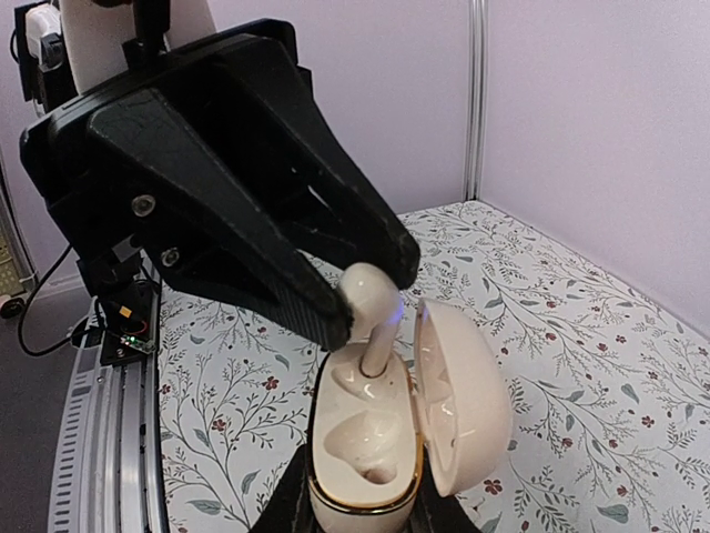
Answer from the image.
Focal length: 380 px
Question: is point 295,379 further away than 80cm from cam
Answer: no

Question: Which is more close to camera, point 641,240 or point 264,401?
Answer: point 264,401

Question: Which lies at the greater depth: point 626,405 or point 492,146?
Answer: point 492,146

Question: Camera-to-point 165,187 range?
Answer: 7.4cm

Question: Give me the range from the camera to point 69,141.
Answer: 7.5cm

